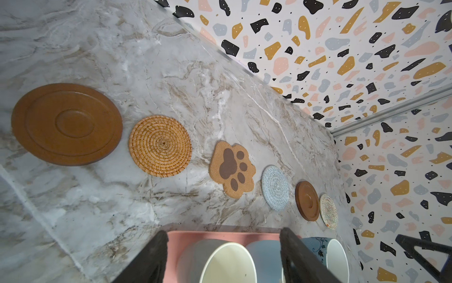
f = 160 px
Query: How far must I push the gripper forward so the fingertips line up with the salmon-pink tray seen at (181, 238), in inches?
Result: approx. 4.1 inches
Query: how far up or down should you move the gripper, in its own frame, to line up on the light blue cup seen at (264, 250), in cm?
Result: 18.7 centimeters down
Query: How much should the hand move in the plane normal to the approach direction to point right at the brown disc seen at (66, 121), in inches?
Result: 8.1 inches left, then 0.9 inches up
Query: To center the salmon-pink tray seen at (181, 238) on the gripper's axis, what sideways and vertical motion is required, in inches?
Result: 2.5 inches left, then 5.6 inches down
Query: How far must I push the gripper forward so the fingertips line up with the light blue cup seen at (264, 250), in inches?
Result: approx. 4.5 inches
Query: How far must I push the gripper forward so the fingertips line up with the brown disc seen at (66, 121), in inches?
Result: approx. 5.8 inches
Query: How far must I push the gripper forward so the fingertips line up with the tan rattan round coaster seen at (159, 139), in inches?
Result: approx. 7.7 inches
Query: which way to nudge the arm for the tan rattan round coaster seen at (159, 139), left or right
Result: left
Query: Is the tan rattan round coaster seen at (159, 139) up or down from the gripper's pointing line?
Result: down
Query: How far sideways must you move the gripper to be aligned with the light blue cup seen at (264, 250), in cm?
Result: 7.5 centimeters right
